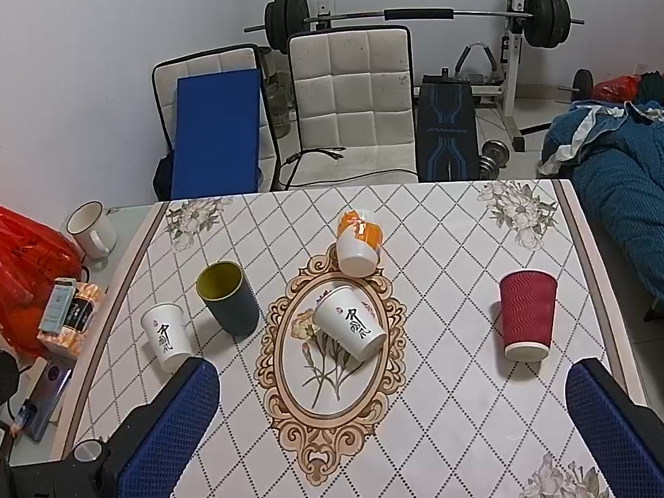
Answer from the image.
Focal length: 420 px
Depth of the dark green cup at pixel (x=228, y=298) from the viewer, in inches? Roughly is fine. Roughly 21 in.
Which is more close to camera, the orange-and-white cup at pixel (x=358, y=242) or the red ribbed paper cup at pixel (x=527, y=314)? The red ribbed paper cup.
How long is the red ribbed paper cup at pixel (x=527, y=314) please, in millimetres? Roughly 131 mm.
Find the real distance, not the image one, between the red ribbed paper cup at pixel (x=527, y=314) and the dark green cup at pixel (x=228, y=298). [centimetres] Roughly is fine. Roughly 40 cm.
